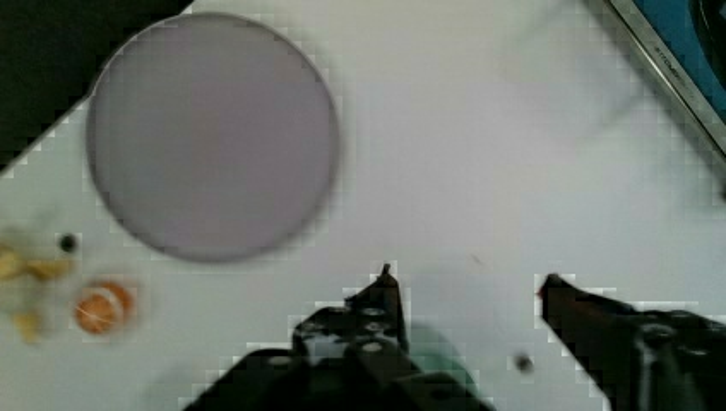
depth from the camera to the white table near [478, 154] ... 54 cm
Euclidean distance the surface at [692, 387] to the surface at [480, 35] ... 50 cm
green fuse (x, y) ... not found
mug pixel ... not in this picture
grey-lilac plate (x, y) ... [213, 134]
